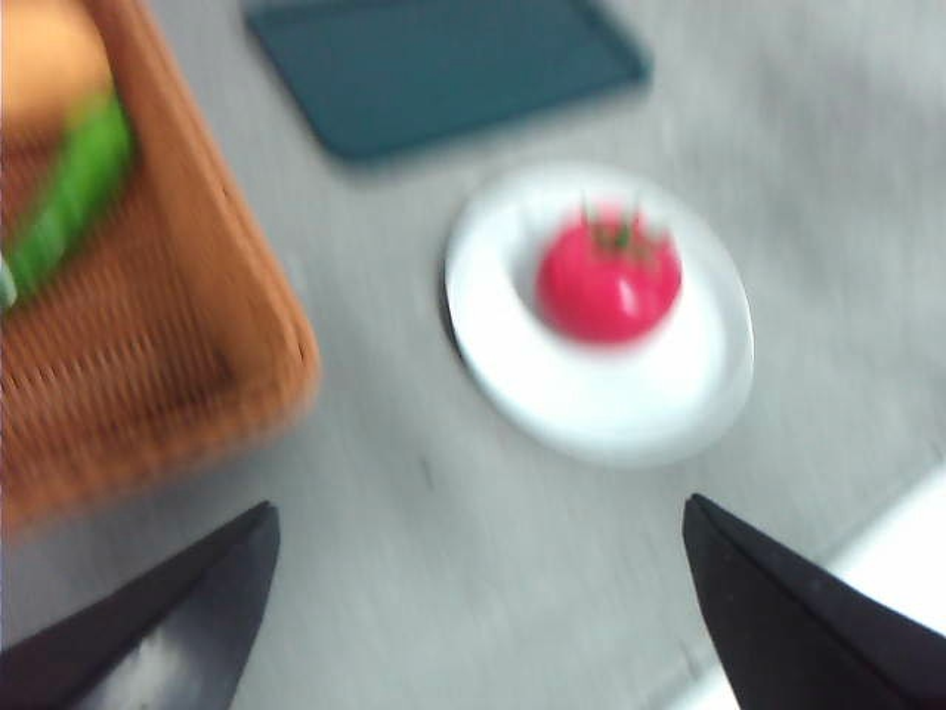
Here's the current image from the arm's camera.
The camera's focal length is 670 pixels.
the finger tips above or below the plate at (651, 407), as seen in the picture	below
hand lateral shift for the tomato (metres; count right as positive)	0.065
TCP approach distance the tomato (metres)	0.242
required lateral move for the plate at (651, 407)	right
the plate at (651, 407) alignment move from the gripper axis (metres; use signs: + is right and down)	[0.094, 0.091]
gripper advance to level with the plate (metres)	0.244
